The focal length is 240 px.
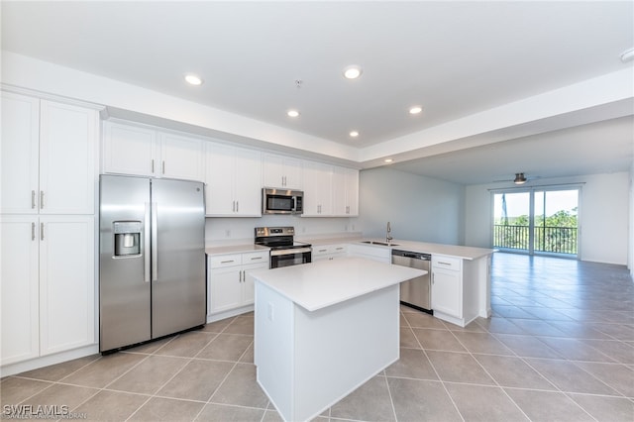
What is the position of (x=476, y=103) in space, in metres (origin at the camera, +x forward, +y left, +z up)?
(2.68, -1.77, 1.19)

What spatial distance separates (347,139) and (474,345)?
10.5 feet

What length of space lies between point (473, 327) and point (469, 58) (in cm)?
292

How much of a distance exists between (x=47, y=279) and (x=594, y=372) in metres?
4.83

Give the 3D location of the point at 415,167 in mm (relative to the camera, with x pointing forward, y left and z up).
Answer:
(6012, -2438, 1066)

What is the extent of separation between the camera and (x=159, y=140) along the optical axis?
289 centimetres

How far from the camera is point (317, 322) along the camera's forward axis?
5.52 feet

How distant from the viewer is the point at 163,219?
2611mm

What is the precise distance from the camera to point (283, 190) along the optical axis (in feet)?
12.9

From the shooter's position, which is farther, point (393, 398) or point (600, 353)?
point (600, 353)

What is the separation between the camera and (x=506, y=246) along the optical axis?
8766 mm

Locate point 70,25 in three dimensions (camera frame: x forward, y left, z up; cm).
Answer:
(168, 170, 129)

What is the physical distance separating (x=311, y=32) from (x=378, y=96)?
1.14 metres

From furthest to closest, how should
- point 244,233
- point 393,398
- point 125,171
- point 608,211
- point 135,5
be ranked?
point 608,211
point 244,233
point 125,171
point 393,398
point 135,5

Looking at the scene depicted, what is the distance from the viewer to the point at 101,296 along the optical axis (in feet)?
7.56

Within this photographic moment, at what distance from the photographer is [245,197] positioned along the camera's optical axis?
11.8 feet

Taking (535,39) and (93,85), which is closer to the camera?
(535,39)

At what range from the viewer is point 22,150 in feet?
6.66

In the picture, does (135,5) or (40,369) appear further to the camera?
(40,369)

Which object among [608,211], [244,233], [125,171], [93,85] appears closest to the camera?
[93,85]

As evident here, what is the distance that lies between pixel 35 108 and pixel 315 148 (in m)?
3.03

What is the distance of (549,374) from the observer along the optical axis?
207 cm

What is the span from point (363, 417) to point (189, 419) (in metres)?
1.17
